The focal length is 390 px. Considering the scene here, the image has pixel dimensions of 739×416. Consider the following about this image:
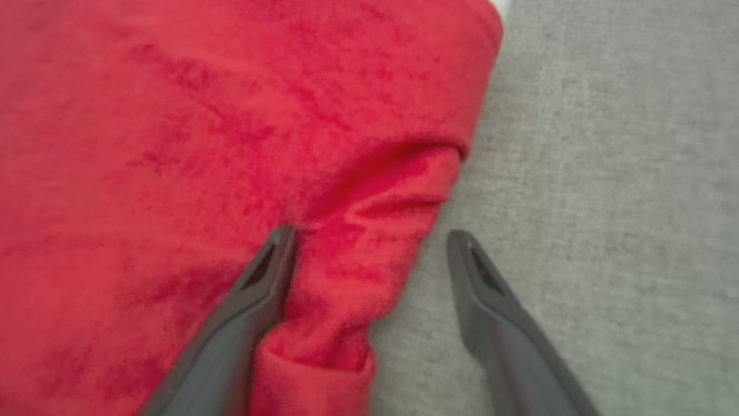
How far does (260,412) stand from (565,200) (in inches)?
3.24

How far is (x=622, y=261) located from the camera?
0.083 meters

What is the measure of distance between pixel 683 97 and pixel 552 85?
3.5cm

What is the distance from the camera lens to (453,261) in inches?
3.49

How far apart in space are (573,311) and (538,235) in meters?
0.019

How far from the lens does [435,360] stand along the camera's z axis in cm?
7.9

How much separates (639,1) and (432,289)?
0.133m

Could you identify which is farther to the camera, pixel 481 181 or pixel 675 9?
pixel 675 9

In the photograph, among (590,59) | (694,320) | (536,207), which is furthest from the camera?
(590,59)

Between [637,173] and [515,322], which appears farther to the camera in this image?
[637,173]

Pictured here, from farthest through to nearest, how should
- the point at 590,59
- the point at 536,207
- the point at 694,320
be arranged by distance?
the point at 590,59
the point at 536,207
the point at 694,320

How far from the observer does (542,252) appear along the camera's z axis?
87 millimetres

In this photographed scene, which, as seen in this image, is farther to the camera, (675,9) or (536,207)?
(675,9)

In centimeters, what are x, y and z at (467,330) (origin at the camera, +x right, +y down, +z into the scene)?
(2.0, 2.5, 8.0)

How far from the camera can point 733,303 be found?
0.074 metres

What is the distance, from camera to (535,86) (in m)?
0.118

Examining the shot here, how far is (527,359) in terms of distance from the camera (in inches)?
2.67

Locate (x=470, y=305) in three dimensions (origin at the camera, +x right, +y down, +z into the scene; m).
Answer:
(0.021, 0.020, 0.079)

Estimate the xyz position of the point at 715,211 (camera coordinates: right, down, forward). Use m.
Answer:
(0.079, 0.001, 0.085)

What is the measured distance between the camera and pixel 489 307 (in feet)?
0.252

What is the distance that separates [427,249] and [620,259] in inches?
1.67

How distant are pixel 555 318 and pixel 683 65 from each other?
0.093 m

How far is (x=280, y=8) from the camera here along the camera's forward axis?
11.7cm
